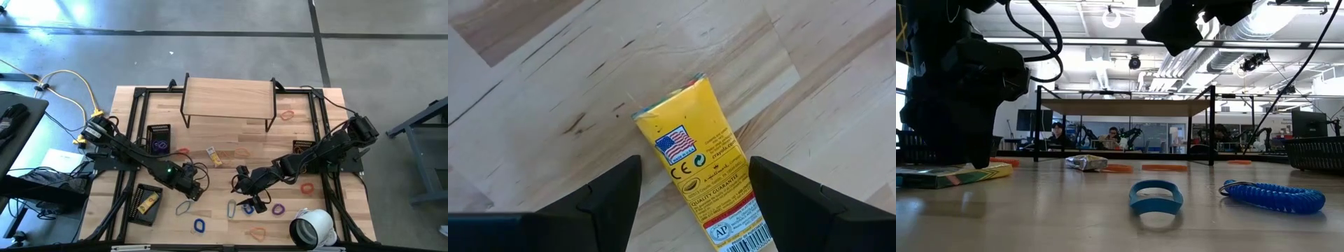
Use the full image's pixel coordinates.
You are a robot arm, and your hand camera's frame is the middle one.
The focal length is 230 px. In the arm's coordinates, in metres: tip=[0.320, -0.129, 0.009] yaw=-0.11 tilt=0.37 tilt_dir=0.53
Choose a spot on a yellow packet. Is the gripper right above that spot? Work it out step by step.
Yellow packet: pixel (708, 174)
Going straight down, the gripper lands at: (694, 167)
Gap right in the image ≈ 0.001 m
Gap up in the image ≈ 0.002 m
Image right, in the arm's axes = (cos(yaw), sin(yaw)) = (cos(-0.11), sin(-0.11)) = (0.994, -0.110)
Image up, in the arm's axes = (-sin(yaw), cos(yaw)) = (0.110, 0.994)
Move = gap right × image right + gap up × image up = 0.001 × (0.994, -0.110) + 0.002 × (0.110, 0.994) = (0.001, 0.002) m
Goal = tip + move = (0.320, -0.129) + (0.001, 0.002) = (0.321, -0.127) m
Distance to move = √(0.001² + 0.002²) = 0.002 m
Lined up (within 0.02 m)? 0.002 < 0.02, so yes
